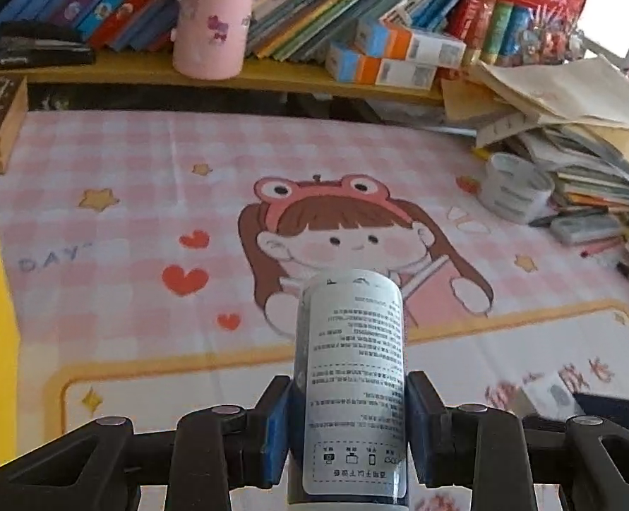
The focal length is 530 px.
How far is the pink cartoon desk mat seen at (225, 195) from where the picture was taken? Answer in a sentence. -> As far as I can tell, the pink cartoon desk mat seen at (225, 195) is 47.1 cm from the camera.
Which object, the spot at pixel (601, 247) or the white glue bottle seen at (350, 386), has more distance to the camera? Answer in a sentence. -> When the spot at pixel (601, 247) and the white glue bottle seen at (350, 386) are compared by camera distance, the farther is the spot at pixel (601, 247).
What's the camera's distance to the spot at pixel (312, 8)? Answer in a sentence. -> The distance between the camera and the spot at pixel (312, 8) comes out to 62.7 cm.
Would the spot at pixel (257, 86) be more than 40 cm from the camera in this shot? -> yes
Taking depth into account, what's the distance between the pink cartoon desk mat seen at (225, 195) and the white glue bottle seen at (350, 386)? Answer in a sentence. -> A string stretched from the pink cartoon desk mat seen at (225, 195) to the white glue bottle seen at (350, 386) would measure 36.7 cm.
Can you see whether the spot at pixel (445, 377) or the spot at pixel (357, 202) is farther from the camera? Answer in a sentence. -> Between the spot at pixel (357, 202) and the spot at pixel (445, 377), the one that lies farther from the camera is the spot at pixel (357, 202).
